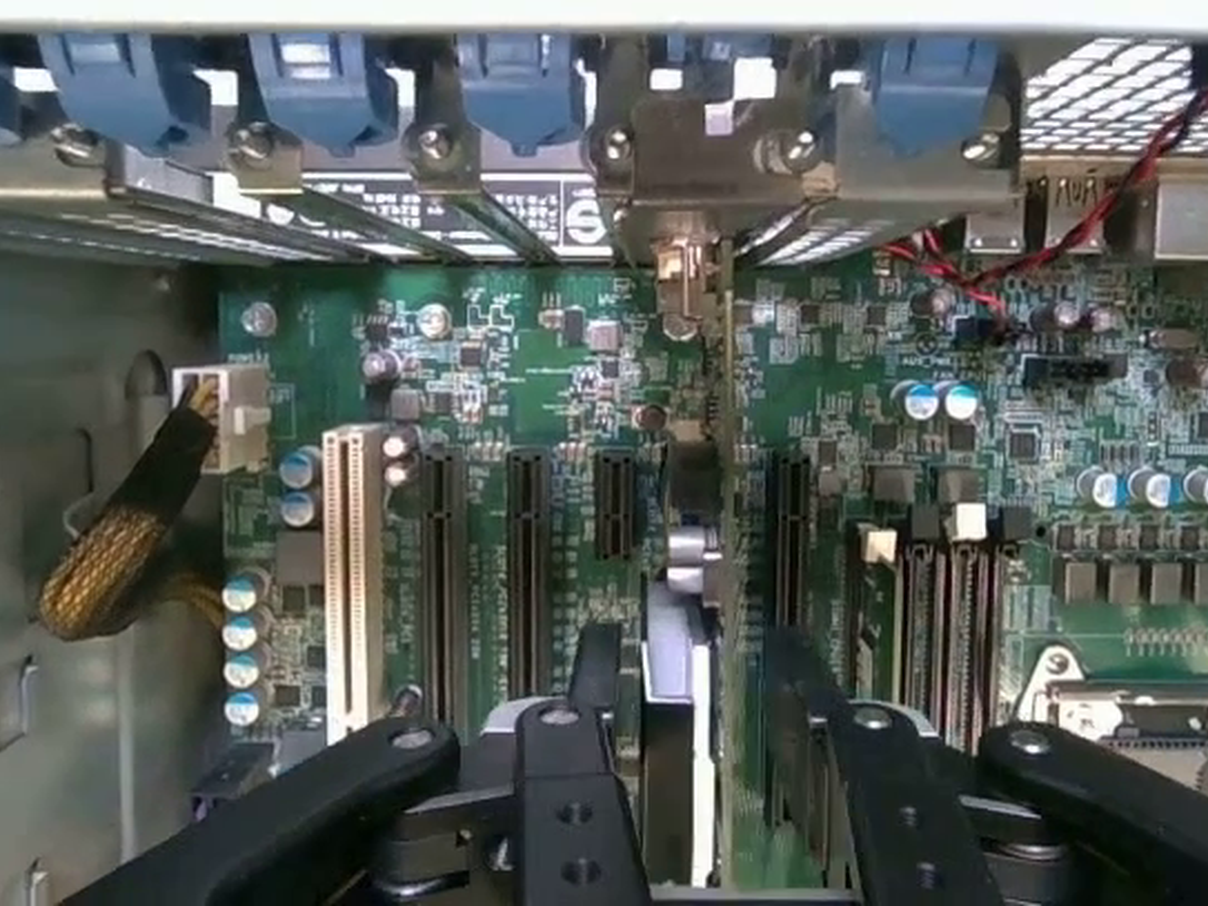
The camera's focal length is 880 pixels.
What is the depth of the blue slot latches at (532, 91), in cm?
8.6
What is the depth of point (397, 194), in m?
0.113
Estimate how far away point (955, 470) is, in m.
0.207
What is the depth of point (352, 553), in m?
0.199
